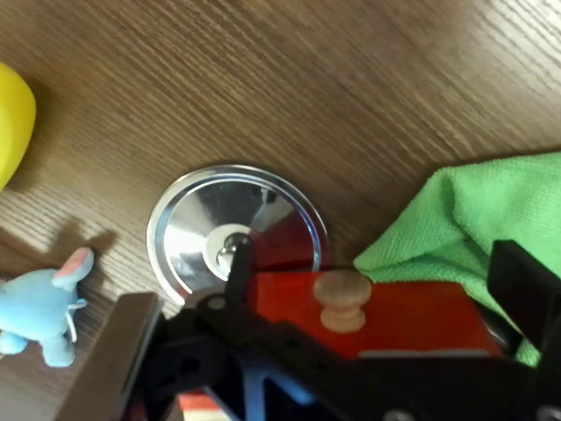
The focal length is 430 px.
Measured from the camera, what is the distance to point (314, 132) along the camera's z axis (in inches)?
8.09

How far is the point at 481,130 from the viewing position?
0.194 meters

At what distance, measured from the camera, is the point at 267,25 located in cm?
19.0

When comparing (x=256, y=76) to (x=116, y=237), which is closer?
(x=256, y=76)

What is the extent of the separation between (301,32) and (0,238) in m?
0.205

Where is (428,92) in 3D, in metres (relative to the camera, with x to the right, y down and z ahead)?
(0.067, -0.053, 0.191)

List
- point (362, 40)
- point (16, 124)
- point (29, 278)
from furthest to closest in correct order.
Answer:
point (29, 278) → point (16, 124) → point (362, 40)

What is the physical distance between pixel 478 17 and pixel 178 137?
0.147m

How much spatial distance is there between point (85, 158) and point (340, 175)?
0.434ft

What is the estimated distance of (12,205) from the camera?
24.6cm

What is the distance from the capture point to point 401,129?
0.199 metres

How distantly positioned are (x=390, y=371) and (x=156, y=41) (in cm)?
17.6

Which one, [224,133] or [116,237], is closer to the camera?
[224,133]

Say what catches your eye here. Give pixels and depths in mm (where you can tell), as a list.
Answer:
- round wooden knob (342,292)
- shiny round lid (235,217): 227 mm

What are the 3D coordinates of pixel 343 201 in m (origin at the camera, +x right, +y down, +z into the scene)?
(0.032, -0.005, 0.217)

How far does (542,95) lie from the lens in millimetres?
184

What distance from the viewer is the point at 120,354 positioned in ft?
0.305

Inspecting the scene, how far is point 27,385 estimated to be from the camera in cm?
30.0
